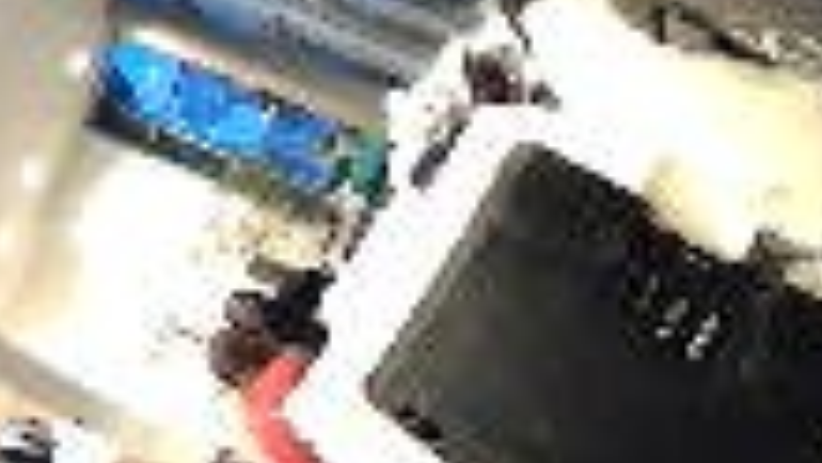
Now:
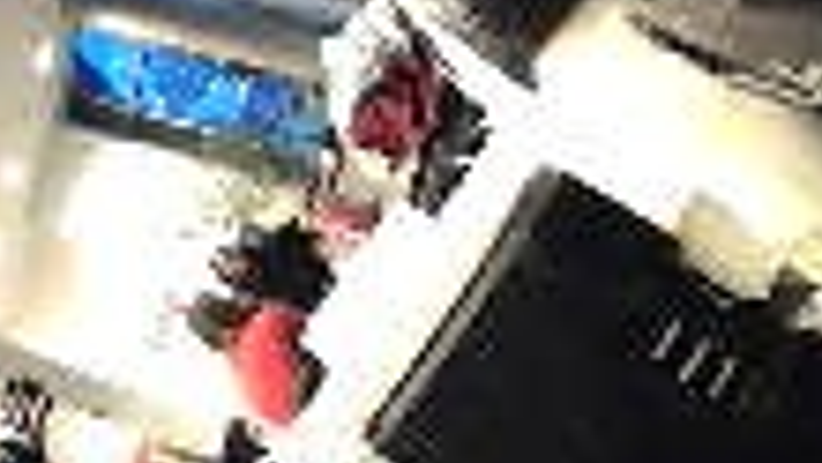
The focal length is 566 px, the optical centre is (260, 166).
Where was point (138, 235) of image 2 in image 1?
[148, 250]
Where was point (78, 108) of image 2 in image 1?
[105, 116]
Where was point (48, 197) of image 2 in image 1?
[64, 201]
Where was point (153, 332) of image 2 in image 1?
[150, 349]
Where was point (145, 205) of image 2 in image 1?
[159, 221]
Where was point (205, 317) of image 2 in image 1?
[220, 352]
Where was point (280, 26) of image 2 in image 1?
[317, 61]
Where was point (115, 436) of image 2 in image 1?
[98, 449]
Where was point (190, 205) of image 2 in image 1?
[205, 228]
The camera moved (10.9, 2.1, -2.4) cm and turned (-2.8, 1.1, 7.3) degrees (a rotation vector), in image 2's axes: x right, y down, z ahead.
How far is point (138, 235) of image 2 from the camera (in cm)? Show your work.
In image 1: (148, 250)
Lens distortion: small
Without the rotation = (148, 250) rotated by (2.8, -1.1, -7.3) degrees = (147, 236)
Disparity in x = 147 − 138 = 9 px, too small to triangulate
Depth ≈ 621.1 cm
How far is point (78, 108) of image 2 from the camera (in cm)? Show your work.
In image 1: (105, 116)
Lens distortion: small
Without the rotation = (105, 116) rotated by (2.8, -1.1, -7.3) degrees = (86, 109)
Disparity in x = 86 − 78 = 8 px, too small to triangulate
Depth ≈ 679.8 cm
